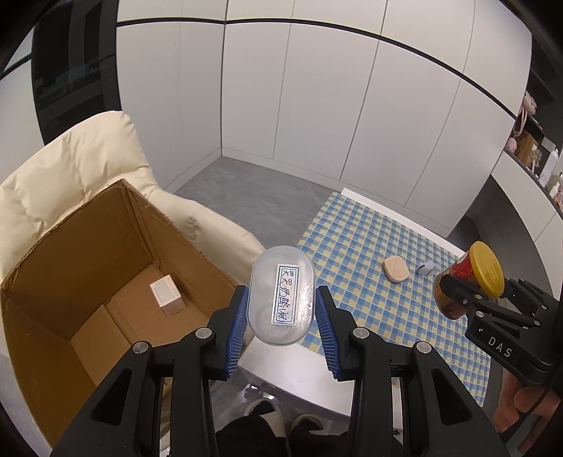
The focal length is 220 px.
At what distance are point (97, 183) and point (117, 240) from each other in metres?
0.197

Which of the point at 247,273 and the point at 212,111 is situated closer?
the point at 247,273

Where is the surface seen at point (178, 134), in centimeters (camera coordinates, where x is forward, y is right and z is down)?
(102.8, -57.4, -58.4)

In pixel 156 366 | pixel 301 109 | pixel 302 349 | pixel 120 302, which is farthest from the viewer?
pixel 301 109

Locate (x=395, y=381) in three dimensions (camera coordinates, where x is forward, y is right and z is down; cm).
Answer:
(27.1, 19.9, 24.8)

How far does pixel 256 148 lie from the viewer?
1396 mm

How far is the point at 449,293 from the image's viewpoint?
142mm

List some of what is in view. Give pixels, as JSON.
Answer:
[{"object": "cream padded armchair", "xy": [70, 169]}, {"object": "can", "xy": [470, 277]}, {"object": "clear oval plastic container", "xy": [282, 299]}, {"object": "cardboard box", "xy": [46, 302]}]

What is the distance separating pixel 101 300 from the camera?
0.310m

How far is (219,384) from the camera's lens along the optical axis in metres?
0.612

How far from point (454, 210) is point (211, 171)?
168.6cm

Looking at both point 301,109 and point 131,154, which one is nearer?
point 131,154

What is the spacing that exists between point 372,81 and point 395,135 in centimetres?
33.0

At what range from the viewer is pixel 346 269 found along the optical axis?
0.422 metres

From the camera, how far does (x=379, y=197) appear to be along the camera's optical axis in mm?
1291

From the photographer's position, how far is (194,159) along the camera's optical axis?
1271 mm

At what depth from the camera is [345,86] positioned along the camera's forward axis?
90.5cm

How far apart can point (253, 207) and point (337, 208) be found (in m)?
0.720
